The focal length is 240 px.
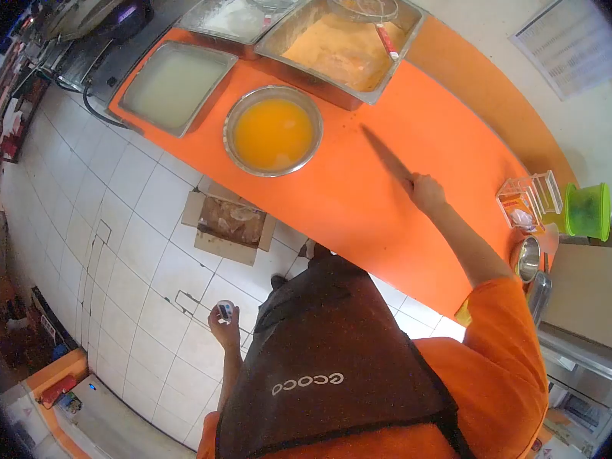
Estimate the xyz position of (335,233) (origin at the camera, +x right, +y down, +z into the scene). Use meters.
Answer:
(0.077, 0.011, 0.618)

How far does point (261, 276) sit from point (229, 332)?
2.794 feet

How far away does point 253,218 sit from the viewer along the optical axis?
4.197ft

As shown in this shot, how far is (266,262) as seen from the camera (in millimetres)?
1443

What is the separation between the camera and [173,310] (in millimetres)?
1473

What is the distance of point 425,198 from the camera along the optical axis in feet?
1.590

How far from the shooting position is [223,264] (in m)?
1.449

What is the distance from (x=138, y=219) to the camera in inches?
54.85

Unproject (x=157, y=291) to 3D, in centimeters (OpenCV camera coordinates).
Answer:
(-111.5, 46.6, 146.0)

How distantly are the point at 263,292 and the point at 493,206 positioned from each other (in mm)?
1355

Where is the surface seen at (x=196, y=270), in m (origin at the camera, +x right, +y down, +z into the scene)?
(-0.731, 0.273, 1.437)

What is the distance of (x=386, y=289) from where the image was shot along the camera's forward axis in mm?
617

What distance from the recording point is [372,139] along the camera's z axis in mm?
600

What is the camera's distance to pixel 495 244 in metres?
0.690
